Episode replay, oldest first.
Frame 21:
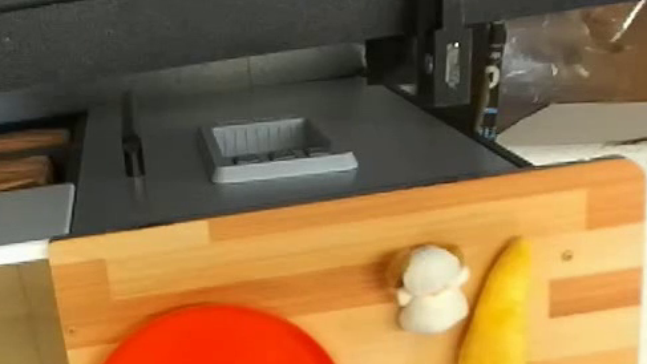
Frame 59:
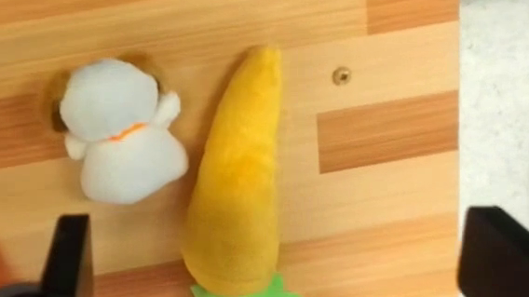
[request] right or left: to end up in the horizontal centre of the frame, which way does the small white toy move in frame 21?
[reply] Left
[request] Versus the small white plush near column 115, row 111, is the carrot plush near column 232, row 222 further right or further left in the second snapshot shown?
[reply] Right
